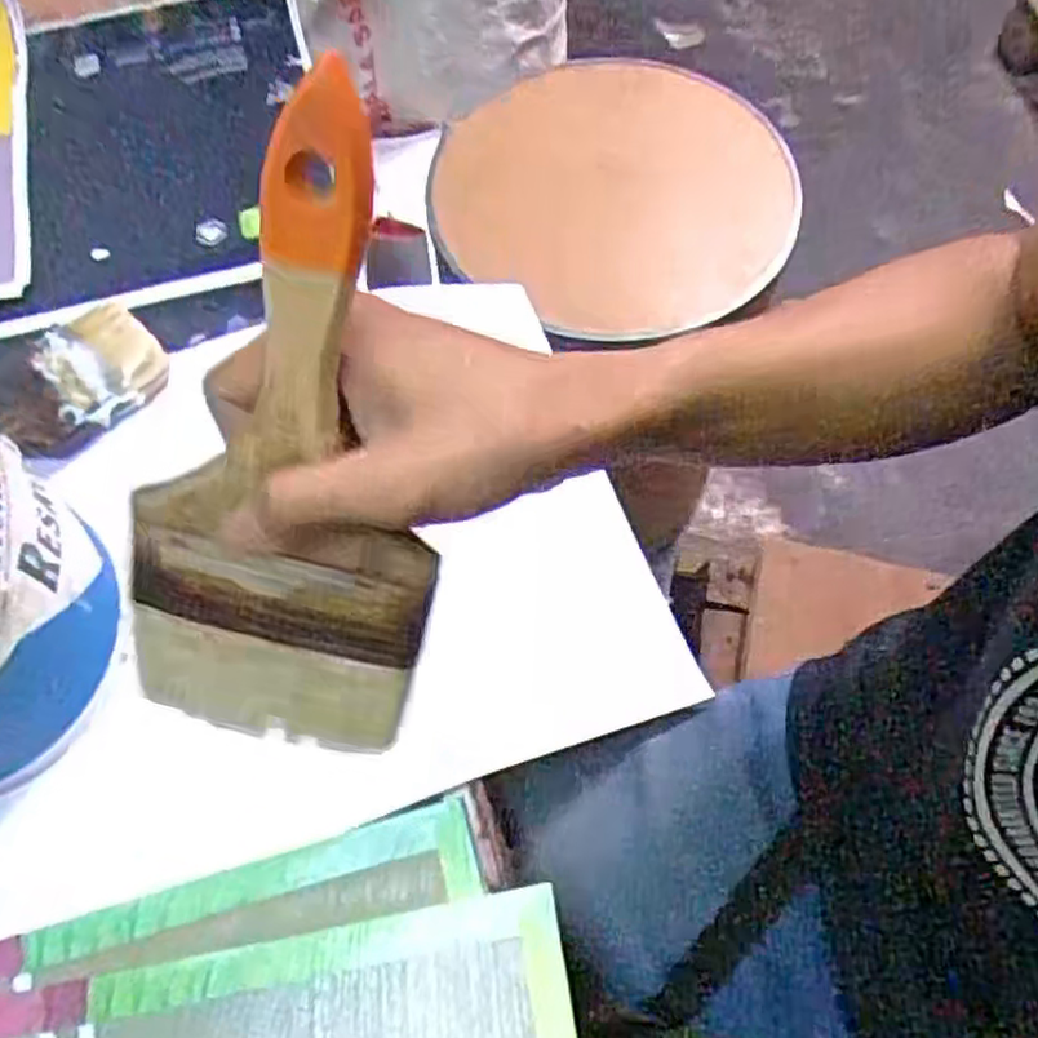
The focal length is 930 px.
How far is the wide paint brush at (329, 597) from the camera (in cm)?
27.1
